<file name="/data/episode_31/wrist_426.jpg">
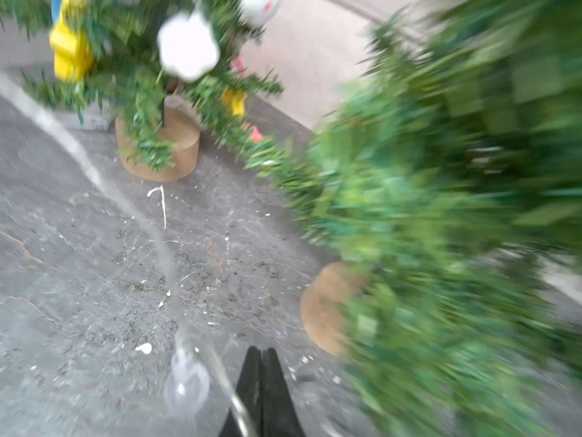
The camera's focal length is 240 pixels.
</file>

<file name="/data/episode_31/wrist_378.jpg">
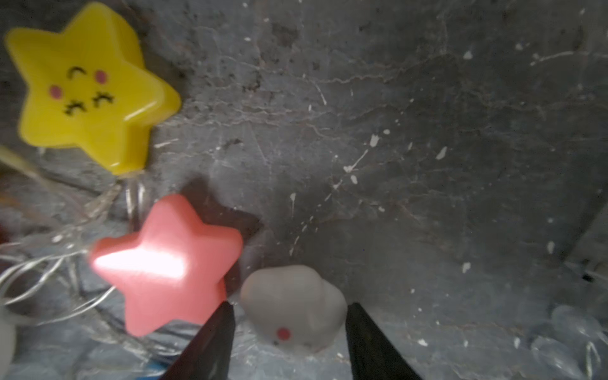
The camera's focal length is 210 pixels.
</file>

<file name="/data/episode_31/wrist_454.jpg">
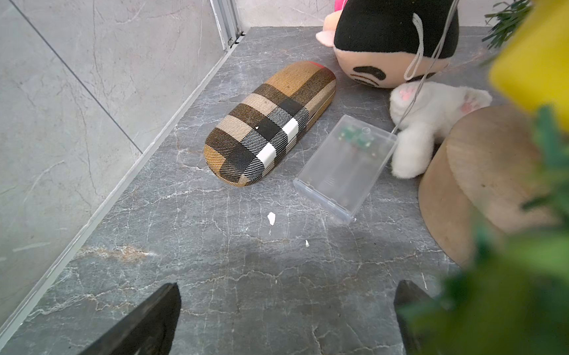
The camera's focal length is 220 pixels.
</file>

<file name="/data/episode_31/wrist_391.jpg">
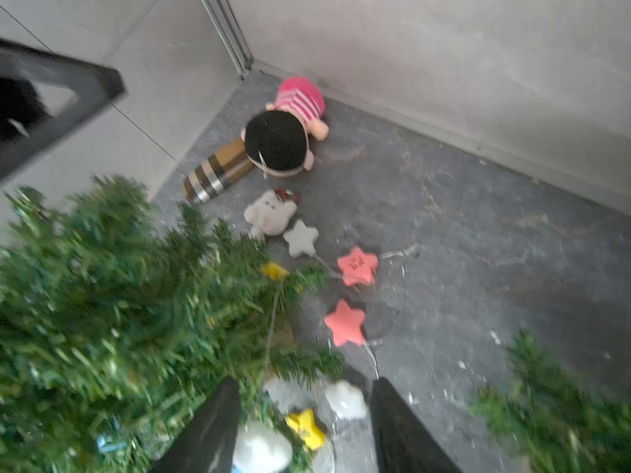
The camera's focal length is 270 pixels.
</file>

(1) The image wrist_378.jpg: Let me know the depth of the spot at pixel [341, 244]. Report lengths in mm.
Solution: About 112 mm
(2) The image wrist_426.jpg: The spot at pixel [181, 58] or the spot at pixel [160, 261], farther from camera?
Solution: The spot at pixel [160, 261]
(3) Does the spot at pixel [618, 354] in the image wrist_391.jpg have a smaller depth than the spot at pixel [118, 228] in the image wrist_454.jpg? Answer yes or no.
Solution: No
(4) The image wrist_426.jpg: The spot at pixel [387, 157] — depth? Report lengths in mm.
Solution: About 107 mm
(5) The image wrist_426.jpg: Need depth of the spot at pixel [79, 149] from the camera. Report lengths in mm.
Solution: About 301 mm
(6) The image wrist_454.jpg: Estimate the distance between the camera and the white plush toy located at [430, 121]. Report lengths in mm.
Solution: About 175 mm
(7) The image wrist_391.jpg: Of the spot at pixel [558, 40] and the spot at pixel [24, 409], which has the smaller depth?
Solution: The spot at pixel [24, 409]
